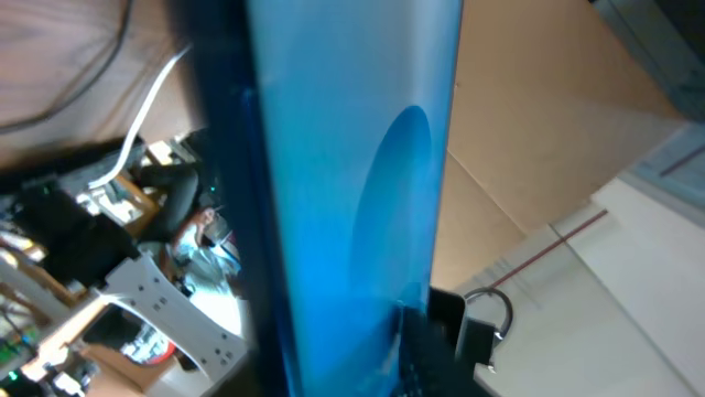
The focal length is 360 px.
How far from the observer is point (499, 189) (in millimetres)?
890

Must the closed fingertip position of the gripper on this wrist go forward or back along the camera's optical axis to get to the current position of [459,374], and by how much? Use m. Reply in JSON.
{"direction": "back", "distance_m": 0.034}

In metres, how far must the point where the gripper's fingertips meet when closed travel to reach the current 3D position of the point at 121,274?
0.447

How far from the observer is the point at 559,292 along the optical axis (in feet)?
8.973

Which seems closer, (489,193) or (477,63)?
(477,63)

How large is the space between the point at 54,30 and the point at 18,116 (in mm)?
109

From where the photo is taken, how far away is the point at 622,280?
2.235m

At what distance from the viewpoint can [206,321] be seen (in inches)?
17.73

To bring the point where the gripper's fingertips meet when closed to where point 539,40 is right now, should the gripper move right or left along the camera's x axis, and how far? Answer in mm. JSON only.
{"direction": "right", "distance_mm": 402}

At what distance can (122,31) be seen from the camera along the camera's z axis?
1.248ft

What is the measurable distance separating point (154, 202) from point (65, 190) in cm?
155.3

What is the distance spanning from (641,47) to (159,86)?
0.973m

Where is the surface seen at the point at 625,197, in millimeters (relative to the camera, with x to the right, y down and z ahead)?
(1731, -6, 2274)

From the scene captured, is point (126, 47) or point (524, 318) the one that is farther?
point (524, 318)

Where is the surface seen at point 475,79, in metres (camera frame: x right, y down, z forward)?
(0.278, -0.275, 0.826)

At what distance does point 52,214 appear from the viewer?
1.424 ft

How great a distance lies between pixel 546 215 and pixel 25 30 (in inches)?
38.25

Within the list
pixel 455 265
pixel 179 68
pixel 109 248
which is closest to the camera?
pixel 109 248

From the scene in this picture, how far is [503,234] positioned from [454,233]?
124 millimetres

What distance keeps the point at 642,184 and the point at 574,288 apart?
1.061 m

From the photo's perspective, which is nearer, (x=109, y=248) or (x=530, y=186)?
(x=109, y=248)

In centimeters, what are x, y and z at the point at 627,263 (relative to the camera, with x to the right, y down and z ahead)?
(170.9, 40.3, 222.6)

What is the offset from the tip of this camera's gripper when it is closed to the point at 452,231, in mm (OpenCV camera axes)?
(258, 51, 854)

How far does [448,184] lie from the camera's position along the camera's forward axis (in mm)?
912

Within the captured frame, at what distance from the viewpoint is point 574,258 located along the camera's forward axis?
9.115 feet

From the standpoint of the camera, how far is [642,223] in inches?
83.40

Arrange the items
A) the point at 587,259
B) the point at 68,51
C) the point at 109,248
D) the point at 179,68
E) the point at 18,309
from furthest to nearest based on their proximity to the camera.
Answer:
the point at 587,259 > the point at 18,309 > the point at 179,68 > the point at 109,248 > the point at 68,51
